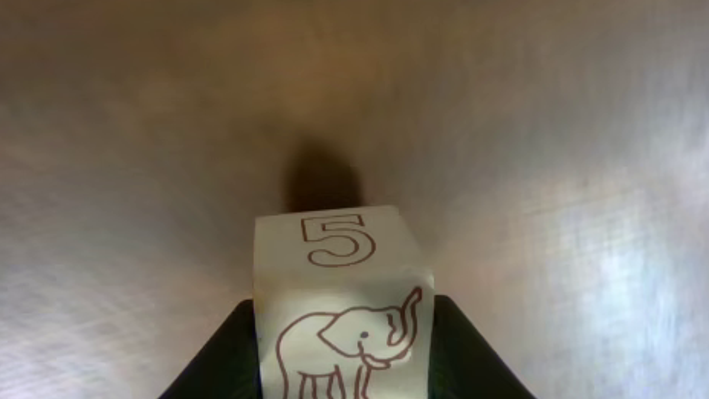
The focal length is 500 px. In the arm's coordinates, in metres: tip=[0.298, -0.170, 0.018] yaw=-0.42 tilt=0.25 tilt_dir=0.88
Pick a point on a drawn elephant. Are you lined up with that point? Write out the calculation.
Drawn elephant: at (344, 344)
Going straight down, the gripper lands at: (346, 325)
Offset right in the picture: about 0.000 m
Offset up in the picture: about 0.001 m
Picture right, in the arm's axes = (cos(yaw), sin(yaw)) = (cos(-0.42), sin(-0.42)) = (0.913, -0.408)
Picture up, in the arm's axes = (-sin(yaw), cos(yaw)) = (0.408, 0.913)
Move = offset right * picture right + offset up * picture up = 0.000 * (0.913, -0.408) + 0.001 * (0.408, 0.913) = (0.000, 0.001) m
New position = tip + move = (0.298, -0.170) + (0.000, 0.001) = (0.298, -0.169) m
Length of the move = sqrt(0.000^2 + 0.001^2) = 0.001 m
Lined up (within 0.02 m)? 0.001 < 0.02, so yes
